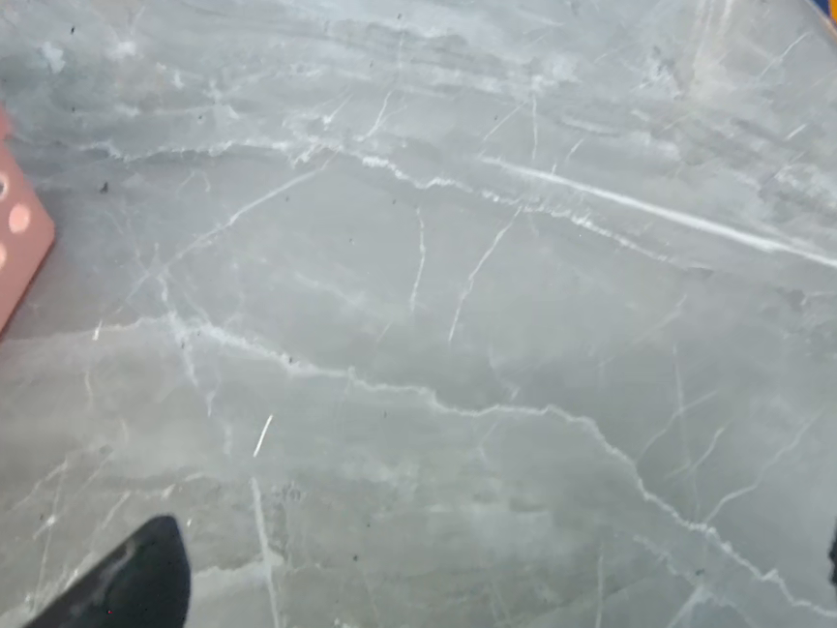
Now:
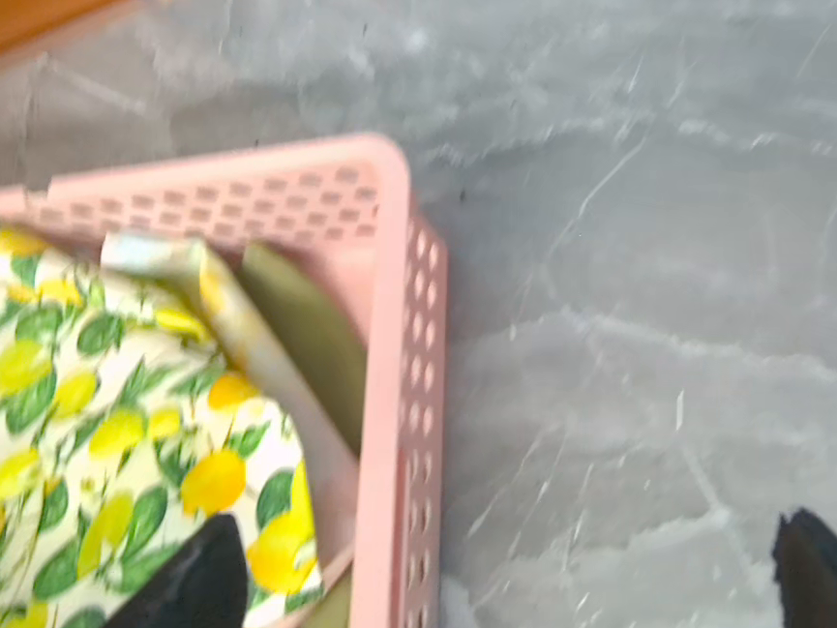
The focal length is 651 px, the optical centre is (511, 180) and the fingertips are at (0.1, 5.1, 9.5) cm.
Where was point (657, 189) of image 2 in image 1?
[321, 210]
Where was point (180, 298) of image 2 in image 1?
out of view
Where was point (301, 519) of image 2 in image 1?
out of view
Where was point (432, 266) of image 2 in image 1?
[11, 225]
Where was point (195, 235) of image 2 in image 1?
out of view
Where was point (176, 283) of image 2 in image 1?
out of view
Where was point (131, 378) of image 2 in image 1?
out of view
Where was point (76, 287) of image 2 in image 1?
out of view
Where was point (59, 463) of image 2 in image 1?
out of view
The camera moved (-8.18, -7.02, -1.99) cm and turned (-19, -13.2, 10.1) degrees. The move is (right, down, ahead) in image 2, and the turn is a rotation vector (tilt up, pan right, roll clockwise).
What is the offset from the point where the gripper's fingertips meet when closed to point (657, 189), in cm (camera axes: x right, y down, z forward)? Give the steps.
Match in image 1: (321, 210)
Lens distortion: small
Corrected for the turn = (321, 210) rotated by (19, 13.2, -10.1) degrees = (462, 12)
Disparity in x = 462 - 657 = -195 px
Pixels from centre = 462 - 511 = -49 px
Depth = (focal length × move right - pixels from centre × move ahead) / disparity = (651 × (-8.18) - (-49) × (-1.99)) / (-195) = (-5325.18 - 97.51) / (-195) = -5422.69 / (-195) = 27.8 cm
Right of the camera = (x - centre x) × depth / focal length = (657 - 511) × 27.8 / 651 = 6.2 cm
Down from the camera = (y - centre y) × depth / focal length = (189 - 180) × 27.8 / 651 = 0.4 cm
From the fingertips = (right, down, depth) - fingertips = (6.2, 0.4, 27.8) - (0.1, 5.1, 9.5) = (6.1, -4.7, 18.3) cm
Between the fingers? no
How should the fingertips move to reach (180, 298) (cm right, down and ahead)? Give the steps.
Match in image 1: out of view, so can't triangulate
Depth ≈ 29.0 cm
Right of the camera ≈ -14.8 cm
Down from the camera ≈ 4.9 cm
From the fingertips = (right, down, depth) - fingertips = (-14.8, 4.9, 29.0) - (0.1, 5.1, 9.5) = (-14.9, -0.2, 19.5) cm
Between the fingers? no
